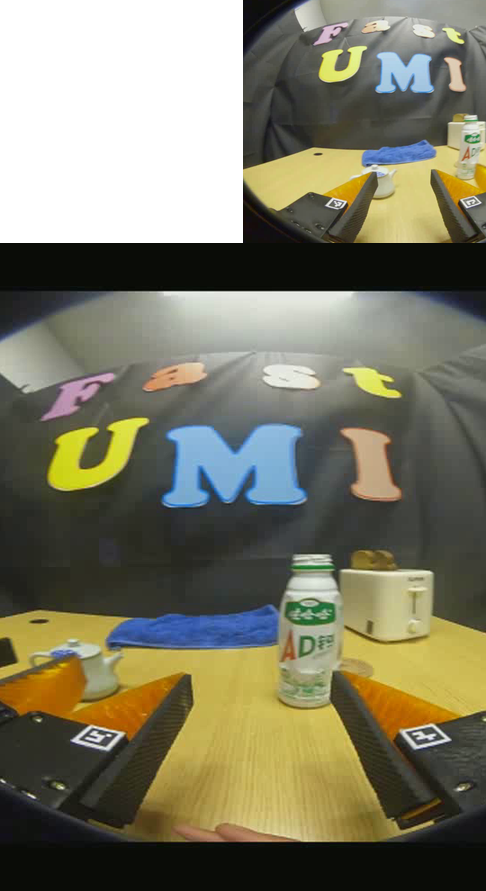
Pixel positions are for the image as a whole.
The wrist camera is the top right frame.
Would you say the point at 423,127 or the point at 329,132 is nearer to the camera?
the point at 423,127

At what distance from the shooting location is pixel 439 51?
0.579m

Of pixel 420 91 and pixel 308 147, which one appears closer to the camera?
pixel 420 91

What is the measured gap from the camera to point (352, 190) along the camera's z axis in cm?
9.9

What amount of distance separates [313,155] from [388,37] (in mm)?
1027

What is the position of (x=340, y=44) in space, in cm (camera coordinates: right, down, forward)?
(-26.7, -69.3, 78.4)

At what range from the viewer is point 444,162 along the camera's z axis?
37.1cm

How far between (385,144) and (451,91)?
56.0 cm

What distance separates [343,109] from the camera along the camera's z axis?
2.546ft

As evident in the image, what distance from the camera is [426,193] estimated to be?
0.212m

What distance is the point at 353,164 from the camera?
1.627 feet

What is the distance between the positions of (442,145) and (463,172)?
0.454 metres

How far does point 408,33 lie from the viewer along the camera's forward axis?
2.087 ft

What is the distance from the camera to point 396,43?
2.176ft

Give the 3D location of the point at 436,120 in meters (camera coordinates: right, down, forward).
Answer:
(0.415, -0.006, 0.615)

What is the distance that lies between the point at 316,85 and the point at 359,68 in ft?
1.186

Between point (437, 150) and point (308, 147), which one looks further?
point (308, 147)
